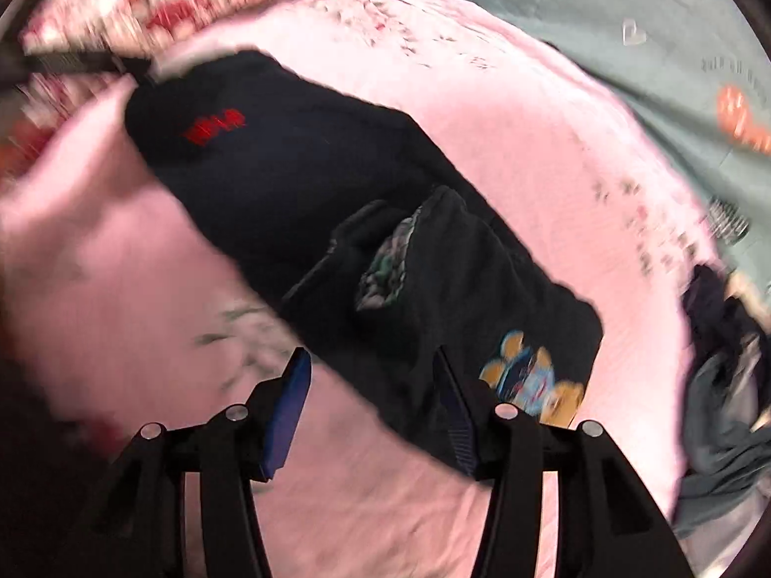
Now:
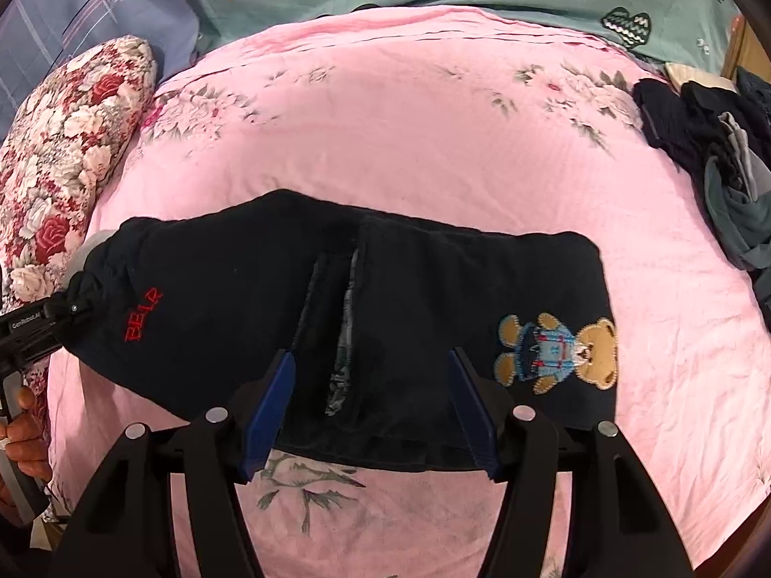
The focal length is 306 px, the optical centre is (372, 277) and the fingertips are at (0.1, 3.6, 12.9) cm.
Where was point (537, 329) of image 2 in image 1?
[532, 361]
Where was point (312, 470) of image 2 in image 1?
[275, 339]
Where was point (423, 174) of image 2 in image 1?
[512, 189]
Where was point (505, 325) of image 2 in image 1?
[511, 337]
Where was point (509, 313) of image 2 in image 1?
[520, 328]
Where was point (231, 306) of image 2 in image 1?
[303, 162]
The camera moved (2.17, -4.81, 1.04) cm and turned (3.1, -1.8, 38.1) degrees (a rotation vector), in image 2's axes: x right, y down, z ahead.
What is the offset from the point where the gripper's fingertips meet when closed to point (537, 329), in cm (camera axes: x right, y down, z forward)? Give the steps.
In image 1: (532, 361)
Lens distortion: too large to triangulate
Estimated depth: about 15.3 cm
Right of the camera: about 9.4 cm
Down from the camera: about 3.0 cm
From the fingertips = (right, down, depth) - fingertips = (9.4, 3.0, 15.3) - (0.1, 3.6, 12.9) = (9.3, -0.6, 2.4) cm
Between the fingers? no
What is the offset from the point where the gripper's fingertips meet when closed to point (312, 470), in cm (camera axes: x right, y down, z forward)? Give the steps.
In image 1: (275, 339)
Lens distortion: too large to triangulate
Estimated depth: about 15.9 cm
Right of the camera: about -3.7 cm
Down from the camera: about 12.0 cm
From the fingertips = (right, down, depth) - fingertips = (-3.7, 12.0, 15.9) - (0.1, 3.6, 12.9) = (-3.8, 8.4, 3.0) cm
Between the fingers? no
